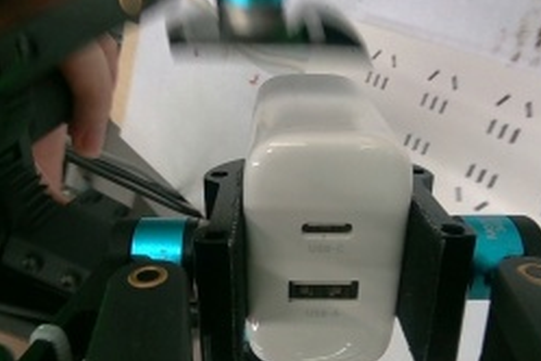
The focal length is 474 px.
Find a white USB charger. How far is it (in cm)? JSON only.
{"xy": [327, 184], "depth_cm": 8.6}
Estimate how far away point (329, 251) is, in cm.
9.0
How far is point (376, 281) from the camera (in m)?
0.092
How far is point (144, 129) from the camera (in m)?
0.560
